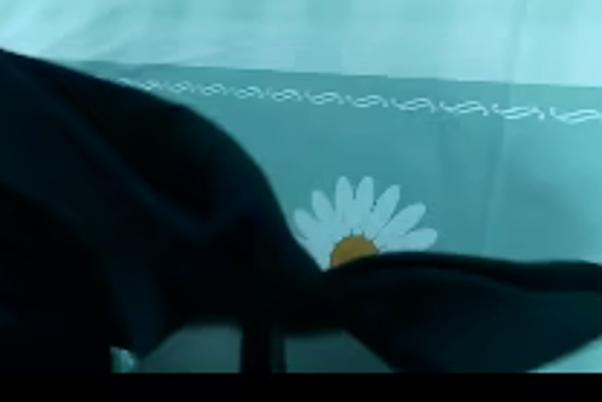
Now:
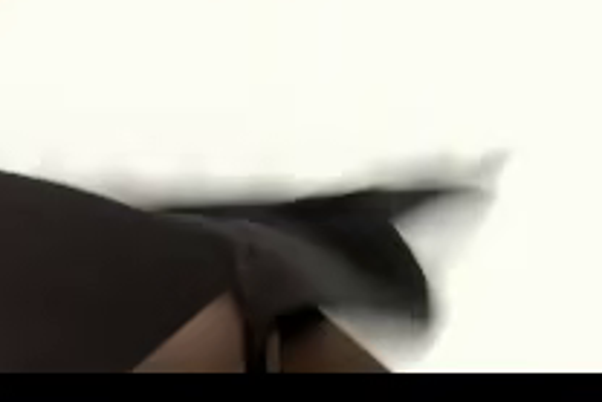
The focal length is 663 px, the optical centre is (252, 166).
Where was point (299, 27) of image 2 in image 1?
out of view
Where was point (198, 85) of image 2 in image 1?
out of view
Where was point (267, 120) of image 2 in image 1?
out of view
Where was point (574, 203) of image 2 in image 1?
out of view
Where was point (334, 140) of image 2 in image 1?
out of view
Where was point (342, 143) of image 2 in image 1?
out of view
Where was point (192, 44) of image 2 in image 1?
out of view
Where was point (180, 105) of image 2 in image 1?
out of view
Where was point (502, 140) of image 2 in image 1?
out of view
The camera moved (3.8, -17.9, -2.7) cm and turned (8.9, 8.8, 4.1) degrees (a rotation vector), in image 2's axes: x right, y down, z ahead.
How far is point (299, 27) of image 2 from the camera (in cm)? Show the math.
Same point in image 1: out of view, so can't triangulate
Estimated depth: about 55.1 cm
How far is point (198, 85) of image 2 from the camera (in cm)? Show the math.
Same point in image 1: out of view, so can't triangulate
Estimated depth: about 58.5 cm
